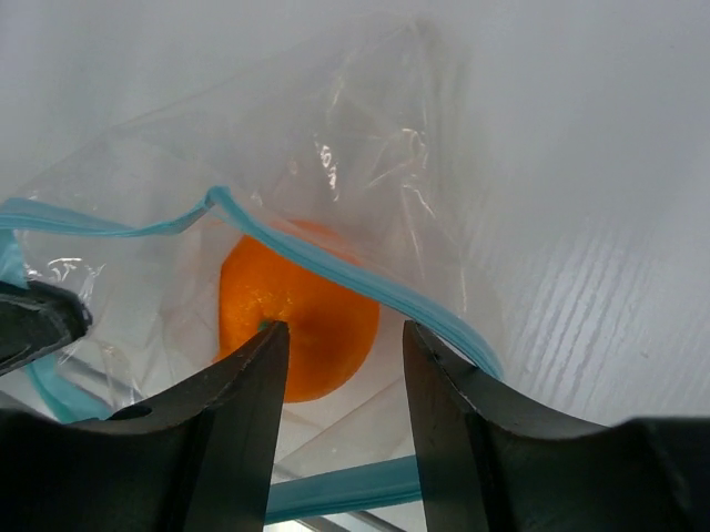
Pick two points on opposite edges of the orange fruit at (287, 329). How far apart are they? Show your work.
Actual size ≈ 6.0 cm
Opposite edges: (220, 294), (359, 366)
Apparent size = √((359 − 220)² + (366 − 294)²) = 157 px
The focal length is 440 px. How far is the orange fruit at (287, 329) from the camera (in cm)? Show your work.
Distance = focal length × actual size ÷ apparent size = 440 × 6.0 ÷ 157 = 16.8 cm
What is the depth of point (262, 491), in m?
0.108
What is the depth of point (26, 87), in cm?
26.0
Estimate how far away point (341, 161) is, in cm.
21.6
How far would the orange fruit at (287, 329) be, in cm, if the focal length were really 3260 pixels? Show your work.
Distance = focal length × actual size ÷ apparent size = 3260 × 6.0 ÷ 157 = 124.6 cm
